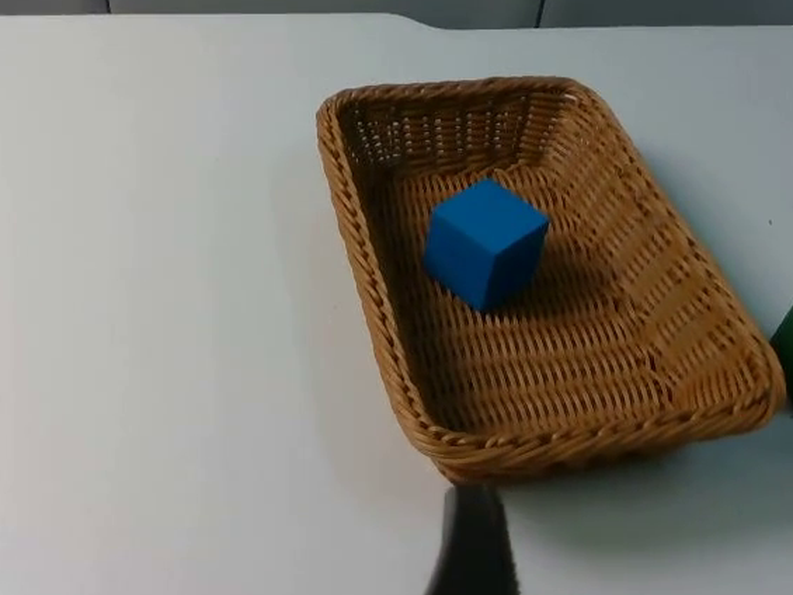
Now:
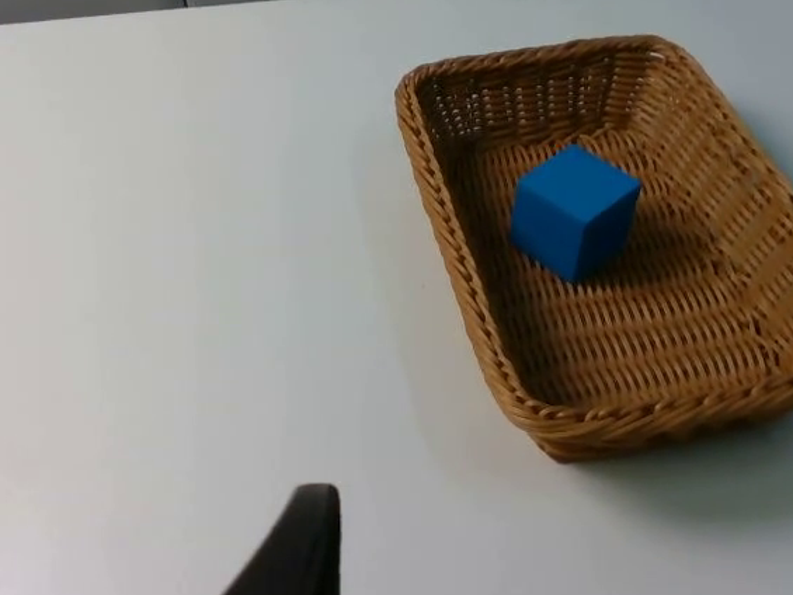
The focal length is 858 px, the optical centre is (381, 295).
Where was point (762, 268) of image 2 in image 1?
[660, 307]
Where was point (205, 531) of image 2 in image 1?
[96, 550]
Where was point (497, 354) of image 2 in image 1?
[403, 379]
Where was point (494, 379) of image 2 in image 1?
[400, 404]
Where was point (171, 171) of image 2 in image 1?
[83, 179]
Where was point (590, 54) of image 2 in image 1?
[507, 91]
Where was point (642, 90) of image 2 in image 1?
[555, 130]
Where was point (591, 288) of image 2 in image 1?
[499, 318]
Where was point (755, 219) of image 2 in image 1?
[655, 260]
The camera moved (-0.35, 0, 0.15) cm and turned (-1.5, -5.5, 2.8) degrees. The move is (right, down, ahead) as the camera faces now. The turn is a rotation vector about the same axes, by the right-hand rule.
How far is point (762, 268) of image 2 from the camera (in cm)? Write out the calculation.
Same point in image 1: (660, 307)
Lens distortion: small
Corrected for the turn = (660, 307) rotated by (1.5, 5.5, -2.8) degrees = (754, 268)
Disparity in x = 754 − 762 = -8 px, too small to triangulate
Depth ≈ 49.1 cm
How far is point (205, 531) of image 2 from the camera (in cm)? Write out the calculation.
Same point in image 1: (96, 550)
Lens distortion: small
Corrected for the turn = (96, 550) rotated by (1.5, 5.5, -2.8) degrees = (198, 531)
Disparity in x = 198 − 205 = -7 px, too small to triangulate
Depth ≈ 43.1 cm
